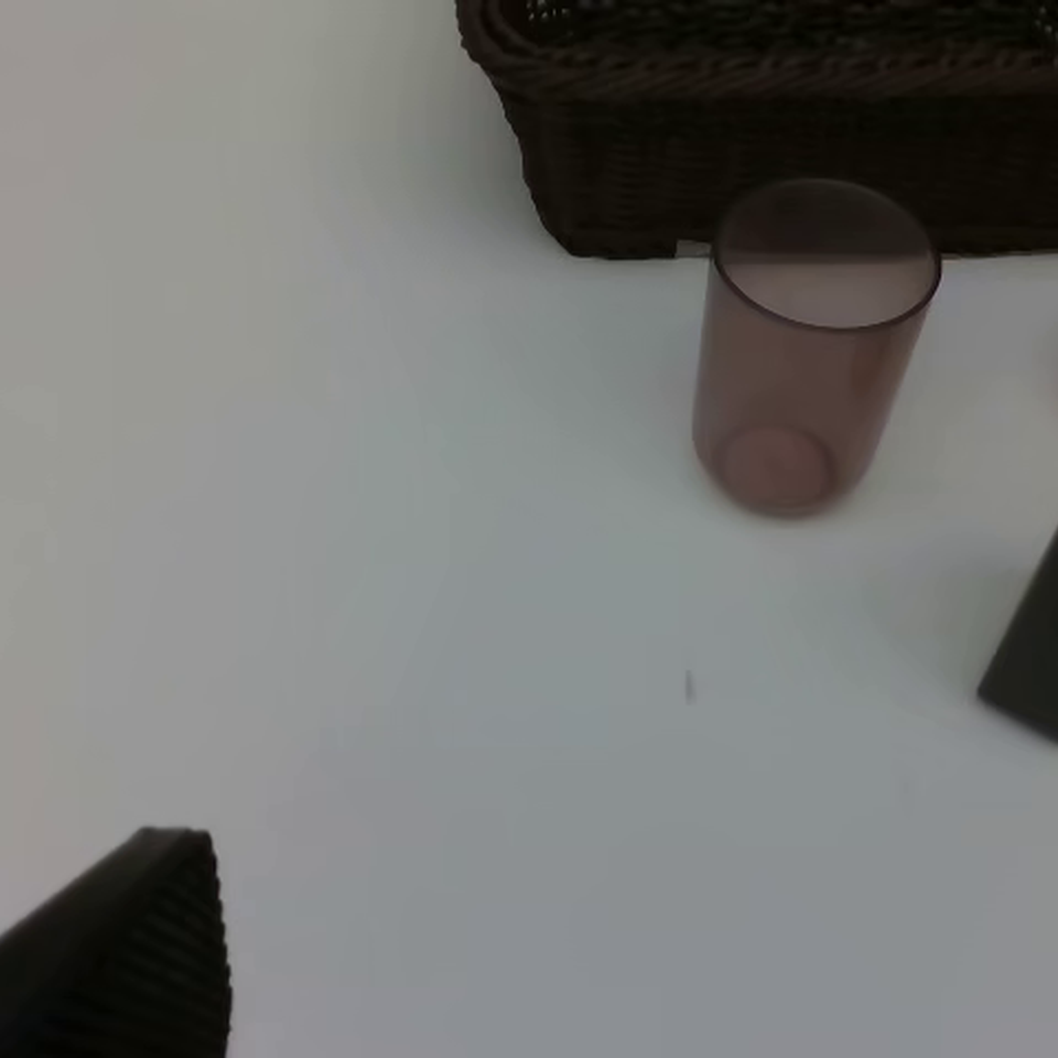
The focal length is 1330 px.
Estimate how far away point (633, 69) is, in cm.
44.2
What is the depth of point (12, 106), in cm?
56.0
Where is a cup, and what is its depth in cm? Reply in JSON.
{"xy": [810, 349], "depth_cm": 38.5}
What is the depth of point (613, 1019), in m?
0.357
